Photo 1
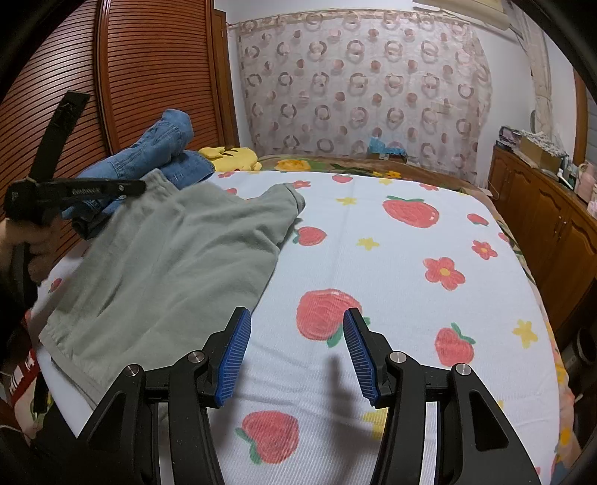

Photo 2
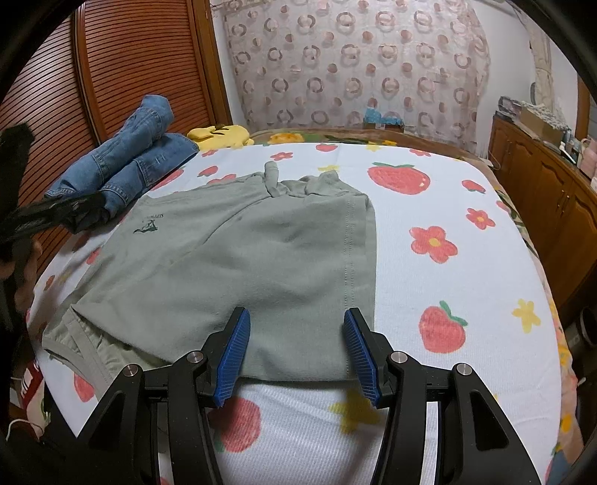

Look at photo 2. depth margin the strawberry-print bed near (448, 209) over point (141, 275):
0.03 m.
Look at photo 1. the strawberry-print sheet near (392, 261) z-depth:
0.19 m.
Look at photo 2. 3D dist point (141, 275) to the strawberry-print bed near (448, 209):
0.31 m.
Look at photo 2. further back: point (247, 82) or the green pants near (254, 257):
Point (247, 82).
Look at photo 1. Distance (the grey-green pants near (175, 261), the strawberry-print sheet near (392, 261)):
0.20 m.
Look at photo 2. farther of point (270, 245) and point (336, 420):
Point (270, 245).
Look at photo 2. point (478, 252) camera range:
0.16 m.
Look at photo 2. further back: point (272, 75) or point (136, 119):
Point (272, 75).
